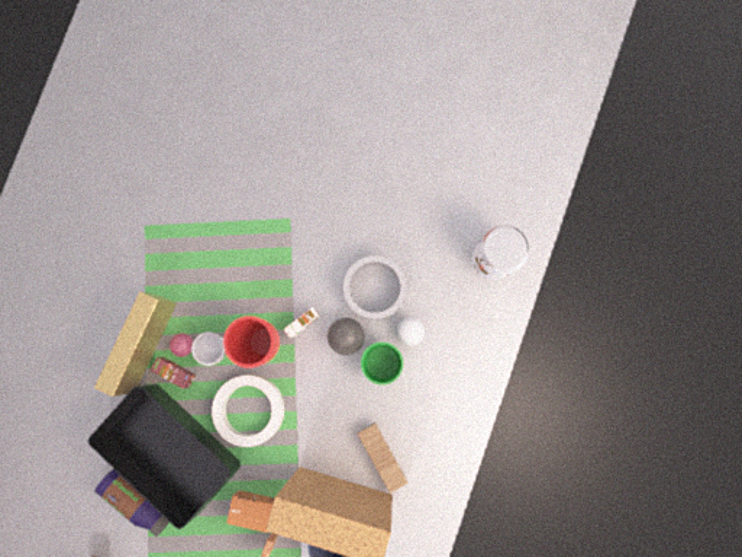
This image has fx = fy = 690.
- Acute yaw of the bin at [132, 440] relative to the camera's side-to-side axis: 42 degrees
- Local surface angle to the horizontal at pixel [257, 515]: 0 degrees
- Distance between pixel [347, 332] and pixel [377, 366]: 0.082 meters
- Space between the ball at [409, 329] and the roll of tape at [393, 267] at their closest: 0.016 meters
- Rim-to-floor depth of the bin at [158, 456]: 0.069 meters
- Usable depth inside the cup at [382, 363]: 0.051 meters
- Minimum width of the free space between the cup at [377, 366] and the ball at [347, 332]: 0.010 meters
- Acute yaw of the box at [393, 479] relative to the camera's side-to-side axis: 61 degrees
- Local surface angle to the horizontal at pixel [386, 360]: 1 degree
